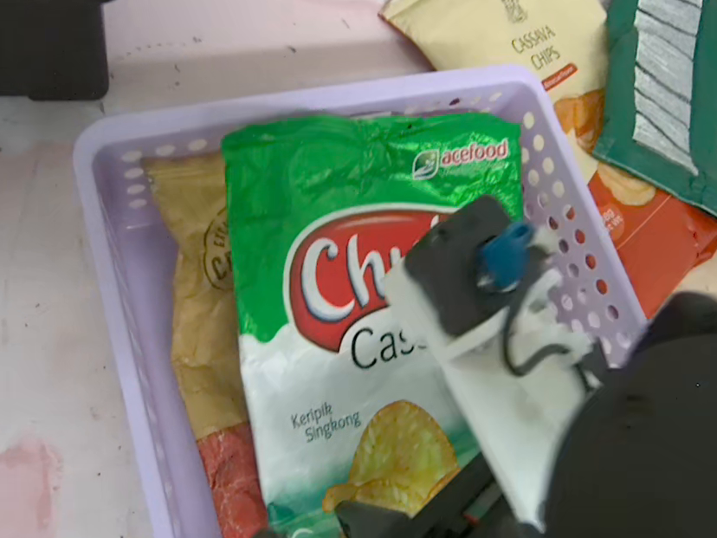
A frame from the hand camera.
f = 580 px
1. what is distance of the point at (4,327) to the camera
Approx. 303 millimeters.
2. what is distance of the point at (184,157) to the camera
Approx. 285 millimeters.
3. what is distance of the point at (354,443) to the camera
Approx. 275 millimeters.
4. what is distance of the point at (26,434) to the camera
Approx. 293 millimeters.
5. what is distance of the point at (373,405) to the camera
Approx. 280 millimeters.
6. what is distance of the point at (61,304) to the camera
Approx. 313 millimeters.
